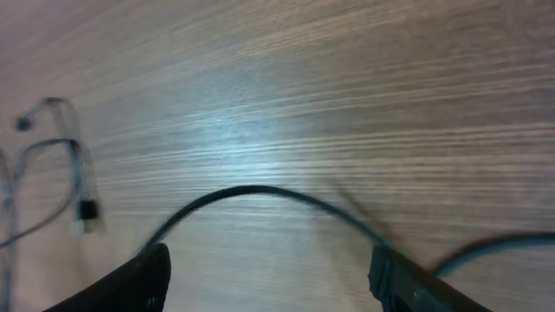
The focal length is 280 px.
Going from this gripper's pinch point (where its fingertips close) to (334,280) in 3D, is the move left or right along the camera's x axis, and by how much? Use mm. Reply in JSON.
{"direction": "right", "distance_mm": 31}

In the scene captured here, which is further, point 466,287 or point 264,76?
point 264,76

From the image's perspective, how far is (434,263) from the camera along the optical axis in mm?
124

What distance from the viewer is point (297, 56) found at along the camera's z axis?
0.527 feet

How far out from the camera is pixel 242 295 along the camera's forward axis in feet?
0.549

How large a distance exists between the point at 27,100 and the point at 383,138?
0.367 m

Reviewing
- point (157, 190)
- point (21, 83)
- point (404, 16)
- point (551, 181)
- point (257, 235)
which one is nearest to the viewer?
point (551, 181)

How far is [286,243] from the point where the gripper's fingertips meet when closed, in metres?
0.064

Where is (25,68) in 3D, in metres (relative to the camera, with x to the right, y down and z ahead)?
(-0.277, -0.097, 0.310)

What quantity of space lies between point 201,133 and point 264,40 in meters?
0.072

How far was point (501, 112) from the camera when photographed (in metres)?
0.116

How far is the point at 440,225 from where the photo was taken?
124 millimetres

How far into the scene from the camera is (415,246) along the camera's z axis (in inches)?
5.03

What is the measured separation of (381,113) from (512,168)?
57 millimetres

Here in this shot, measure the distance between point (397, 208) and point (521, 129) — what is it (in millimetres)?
59

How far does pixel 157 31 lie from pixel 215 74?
0.072 m

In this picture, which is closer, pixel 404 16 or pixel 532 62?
pixel 532 62

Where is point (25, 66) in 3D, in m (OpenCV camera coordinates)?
(-0.278, -0.099, 0.310)

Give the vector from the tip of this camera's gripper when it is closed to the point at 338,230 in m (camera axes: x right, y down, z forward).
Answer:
(0.033, 0.004, 0.049)

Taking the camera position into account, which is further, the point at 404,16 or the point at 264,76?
the point at 264,76

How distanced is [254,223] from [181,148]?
75 millimetres

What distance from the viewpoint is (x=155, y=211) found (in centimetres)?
20.4

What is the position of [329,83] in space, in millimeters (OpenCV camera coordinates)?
(30, -38, 151)

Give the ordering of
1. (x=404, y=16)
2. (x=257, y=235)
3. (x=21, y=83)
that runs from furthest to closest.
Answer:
(x=21, y=83) > (x=257, y=235) > (x=404, y=16)

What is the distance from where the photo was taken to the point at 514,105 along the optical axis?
0.115 metres

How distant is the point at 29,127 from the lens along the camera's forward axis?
297mm

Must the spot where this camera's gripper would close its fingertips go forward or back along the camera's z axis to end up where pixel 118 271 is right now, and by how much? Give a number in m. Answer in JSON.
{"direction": "back", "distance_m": 0.025}
